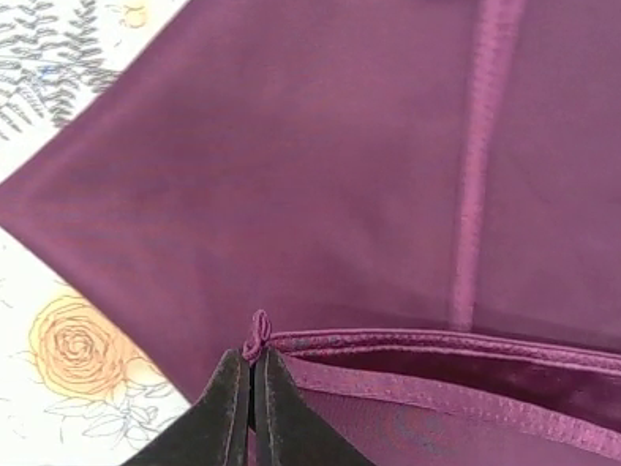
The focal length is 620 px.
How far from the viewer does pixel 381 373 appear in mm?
198

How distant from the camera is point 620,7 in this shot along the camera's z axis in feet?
0.680

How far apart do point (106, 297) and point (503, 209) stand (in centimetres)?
14.2

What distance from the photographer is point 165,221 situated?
214 mm

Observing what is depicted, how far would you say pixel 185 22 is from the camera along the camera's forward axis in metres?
0.206

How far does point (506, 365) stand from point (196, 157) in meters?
0.126

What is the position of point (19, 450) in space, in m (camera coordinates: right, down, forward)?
(-0.115, 0.086, 0.230)

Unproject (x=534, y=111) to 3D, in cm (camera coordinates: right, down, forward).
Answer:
(7.3, -3.9, 21.2)

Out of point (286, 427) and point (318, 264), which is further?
point (318, 264)

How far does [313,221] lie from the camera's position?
0.216 meters

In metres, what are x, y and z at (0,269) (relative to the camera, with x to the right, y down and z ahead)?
(-0.114, 0.013, 0.220)

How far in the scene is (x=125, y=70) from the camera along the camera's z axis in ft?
0.685

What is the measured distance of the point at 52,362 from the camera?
22.5cm

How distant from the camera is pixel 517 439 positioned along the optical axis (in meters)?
0.211

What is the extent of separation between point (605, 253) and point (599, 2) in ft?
0.265

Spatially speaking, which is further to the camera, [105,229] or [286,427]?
[105,229]

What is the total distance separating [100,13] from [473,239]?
147 mm

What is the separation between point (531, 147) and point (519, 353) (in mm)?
68

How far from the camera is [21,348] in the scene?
224 millimetres

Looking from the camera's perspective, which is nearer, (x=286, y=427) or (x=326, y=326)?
(x=286, y=427)

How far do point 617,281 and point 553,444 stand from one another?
60mm
